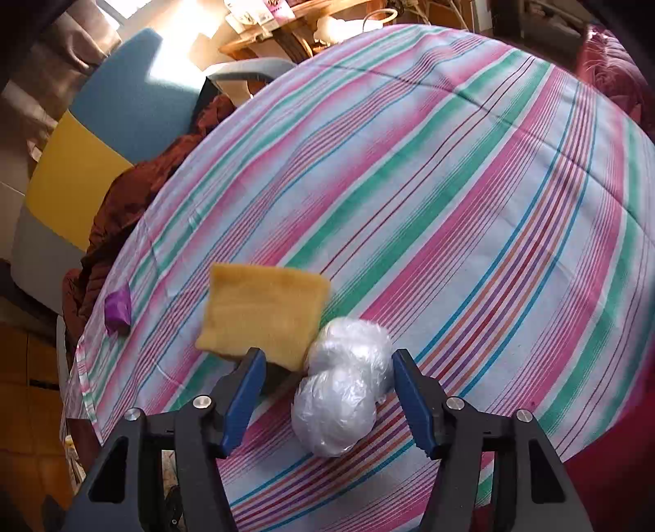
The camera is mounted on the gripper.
Comparing how far the point at (211, 310) and the point at (299, 224) are from the camera, the nearer is the point at (211, 310).
Comparing how far the yellow sponge located at (262, 311) and the point at (134, 227) are from the camera, the farther is the point at (134, 227).
The camera sees the point at (482, 219) at a depth of 12.6 centimetres.
Measured point to point, the point at (134, 227) and the yellow sponge located at (262, 311) are 37.7 centimetres apart.
The point at (285, 287) sits 13.2 centimetres from the camera.
In camera coordinates, the point at (167, 470) has a depth of 15.5 centimetres.
The camera is separated from the point at (312, 141) by 19.6 centimetres.
